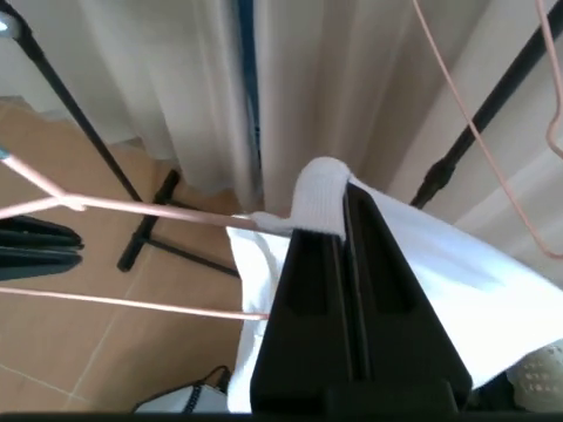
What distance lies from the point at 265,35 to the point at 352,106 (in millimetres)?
239

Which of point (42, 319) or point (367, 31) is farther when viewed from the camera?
point (42, 319)

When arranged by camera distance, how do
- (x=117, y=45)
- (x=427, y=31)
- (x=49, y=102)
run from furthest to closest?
(x=49, y=102) > (x=117, y=45) > (x=427, y=31)

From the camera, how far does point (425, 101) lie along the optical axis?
73.2cm

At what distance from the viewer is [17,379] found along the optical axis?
1.084 m

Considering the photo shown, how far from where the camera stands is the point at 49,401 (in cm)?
107.0

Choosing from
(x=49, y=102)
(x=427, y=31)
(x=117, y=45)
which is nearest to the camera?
(x=427, y=31)

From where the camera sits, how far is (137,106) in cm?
107.7

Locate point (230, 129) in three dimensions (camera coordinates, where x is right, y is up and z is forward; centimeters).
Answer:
(-13.2, 21.5, 100.7)

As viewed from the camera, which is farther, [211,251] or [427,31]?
[211,251]

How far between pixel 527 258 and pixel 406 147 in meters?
0.541

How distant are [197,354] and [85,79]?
0.843 meters

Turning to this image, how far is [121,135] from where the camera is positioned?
4.275ft

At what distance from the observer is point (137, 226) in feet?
4.351

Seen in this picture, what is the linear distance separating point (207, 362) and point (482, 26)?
108.2 cm

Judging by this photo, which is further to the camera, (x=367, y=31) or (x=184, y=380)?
(x=184, y=380)

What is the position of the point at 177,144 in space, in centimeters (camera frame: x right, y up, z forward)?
(-30.5, 19.8, 114.3)

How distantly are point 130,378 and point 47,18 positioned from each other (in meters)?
0.943

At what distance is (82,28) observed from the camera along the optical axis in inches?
34.26

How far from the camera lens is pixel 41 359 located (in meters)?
1.111

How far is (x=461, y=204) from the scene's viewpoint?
0.972 metres

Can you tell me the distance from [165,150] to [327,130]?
0.629 metres

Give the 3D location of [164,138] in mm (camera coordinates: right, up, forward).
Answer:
(-371, 232, 1236)
